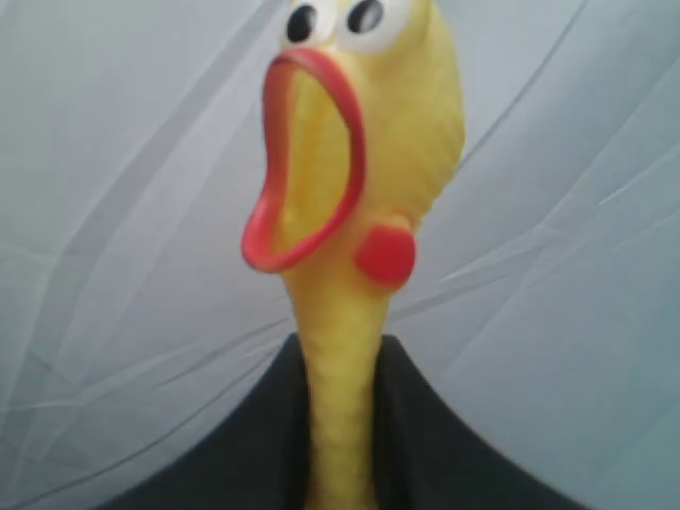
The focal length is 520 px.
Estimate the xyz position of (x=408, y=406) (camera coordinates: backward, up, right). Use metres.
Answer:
(-0.084, -0.028, 0.011)

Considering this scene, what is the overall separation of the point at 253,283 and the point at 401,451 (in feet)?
1.06

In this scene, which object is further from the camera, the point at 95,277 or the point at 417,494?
the point at 95,277

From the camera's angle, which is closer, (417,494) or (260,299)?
(417,494)

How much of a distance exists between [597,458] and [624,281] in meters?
0.21

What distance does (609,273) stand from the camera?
1.475 ft

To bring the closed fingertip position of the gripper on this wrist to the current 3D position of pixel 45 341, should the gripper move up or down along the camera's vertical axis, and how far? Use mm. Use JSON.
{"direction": "down", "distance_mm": 48}

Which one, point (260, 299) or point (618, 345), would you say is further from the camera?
point (618, 345)

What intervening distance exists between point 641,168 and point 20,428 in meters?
0.53

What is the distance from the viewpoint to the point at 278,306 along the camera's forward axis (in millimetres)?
401

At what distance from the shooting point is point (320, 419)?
0.10m

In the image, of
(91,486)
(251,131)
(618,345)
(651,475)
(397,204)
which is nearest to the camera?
(397,204)

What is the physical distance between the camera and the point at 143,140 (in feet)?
1.11

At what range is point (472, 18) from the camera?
1.108 ft

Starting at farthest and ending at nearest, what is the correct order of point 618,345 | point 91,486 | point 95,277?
point 618,345 → point 91,486 → point 95,277

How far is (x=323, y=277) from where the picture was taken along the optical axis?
0.10m

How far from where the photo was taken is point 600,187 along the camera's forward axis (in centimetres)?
41.1

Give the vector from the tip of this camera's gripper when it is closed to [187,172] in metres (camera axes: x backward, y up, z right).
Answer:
(-0.228, 0.070, -0.102)

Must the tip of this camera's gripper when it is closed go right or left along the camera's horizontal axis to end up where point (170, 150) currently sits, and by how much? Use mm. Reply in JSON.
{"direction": "left", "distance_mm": 111}

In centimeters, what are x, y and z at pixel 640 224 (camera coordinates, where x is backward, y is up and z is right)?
(-43.5, 0.5, 24.8)

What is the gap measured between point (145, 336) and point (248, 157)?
0.523ft

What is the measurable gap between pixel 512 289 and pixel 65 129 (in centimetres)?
35.2

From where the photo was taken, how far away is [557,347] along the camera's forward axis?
0.47 m

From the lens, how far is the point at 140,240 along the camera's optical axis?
0.36 metres

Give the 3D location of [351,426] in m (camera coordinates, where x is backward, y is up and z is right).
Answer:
(-0.103, -0.038, 0.002)

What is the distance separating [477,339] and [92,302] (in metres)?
0.31

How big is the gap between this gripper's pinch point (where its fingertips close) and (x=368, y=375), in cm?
1.9
